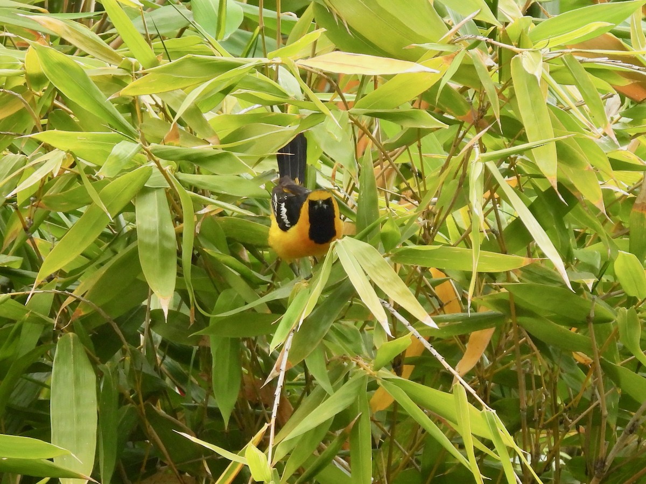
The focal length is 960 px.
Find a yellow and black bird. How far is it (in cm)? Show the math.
Position in the image: (300, 209)
Endpoints: (291, 141), (307, 255)
Size in the image = sqrt((307 - 291)**2 + (255 - 141)**2) = 115 px
Physical size ~ 10.2 cm
Depth = focal length * physical size / size in the image = 960 * 10.2 / 115 = 85.1 cm
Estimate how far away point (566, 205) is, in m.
0.71
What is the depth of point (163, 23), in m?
0.76
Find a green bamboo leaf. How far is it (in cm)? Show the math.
Position in the image: (475, 216)
Endpoints: (469, 300), (477, 158)
Size in the image = sqrt((477 - 469)**2 + (300 - 158)**2) = 142 px
Physical size ~ 9.0 cm
Depth = focal length * physical size / size in the image = 960 * 9.0 / 142 = 60.8 cm
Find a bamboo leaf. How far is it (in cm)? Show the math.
Position in the image: (535, 110)
Endpoints: (522, 54), (554, 186)
Size in the image = sqrt((554 - 522)**2 + (186 - 54)**2) = 136 px
Physical size ~ 9.0 cm
Depth = focal length * physical size / size in the image = 960 * 9.0 / 136 = 63.5 cm
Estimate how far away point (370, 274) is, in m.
0.62
